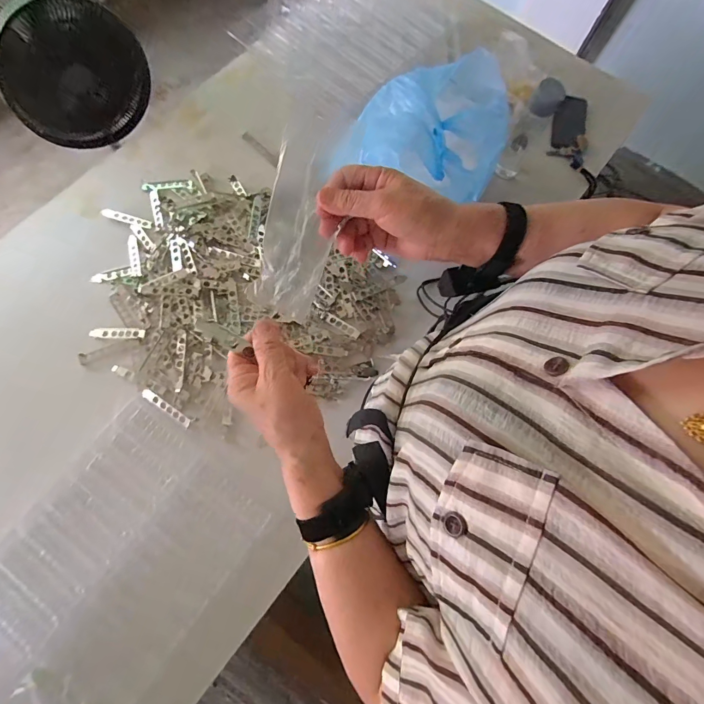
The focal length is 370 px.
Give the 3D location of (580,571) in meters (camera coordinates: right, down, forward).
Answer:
(0.100, 0.096, 0.161)

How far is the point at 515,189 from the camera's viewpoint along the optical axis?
0.862 metres

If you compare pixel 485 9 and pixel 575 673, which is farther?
pixel 485 9

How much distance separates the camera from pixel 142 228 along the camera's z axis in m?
0.777

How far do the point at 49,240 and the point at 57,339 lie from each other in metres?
0.226

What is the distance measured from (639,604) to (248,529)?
596 mm

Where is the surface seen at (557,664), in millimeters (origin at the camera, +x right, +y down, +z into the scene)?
(88, 134, 157)

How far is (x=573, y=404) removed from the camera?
19.7 cm

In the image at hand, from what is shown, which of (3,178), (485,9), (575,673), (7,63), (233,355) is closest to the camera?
(575,673)

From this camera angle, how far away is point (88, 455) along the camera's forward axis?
0.647 m

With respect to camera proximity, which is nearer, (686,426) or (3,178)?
(686,426)

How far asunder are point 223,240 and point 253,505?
0.527 metres

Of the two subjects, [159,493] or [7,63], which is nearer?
[159,493]

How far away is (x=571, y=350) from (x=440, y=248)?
0.186 meters

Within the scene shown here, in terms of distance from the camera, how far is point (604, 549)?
153 mm

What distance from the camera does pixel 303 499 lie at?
0.326m

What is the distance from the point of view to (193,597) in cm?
57.1

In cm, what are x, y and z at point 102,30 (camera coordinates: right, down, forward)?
(-56.0, -72.2, 82.5)

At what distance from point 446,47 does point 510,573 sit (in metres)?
1.096

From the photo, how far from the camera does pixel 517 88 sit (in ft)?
2.913

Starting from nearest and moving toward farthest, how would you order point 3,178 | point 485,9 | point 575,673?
1. point 575,673
2. point 485,9
3. point 3,178

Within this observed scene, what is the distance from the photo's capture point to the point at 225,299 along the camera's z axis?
0.745m

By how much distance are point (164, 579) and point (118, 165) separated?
852mm
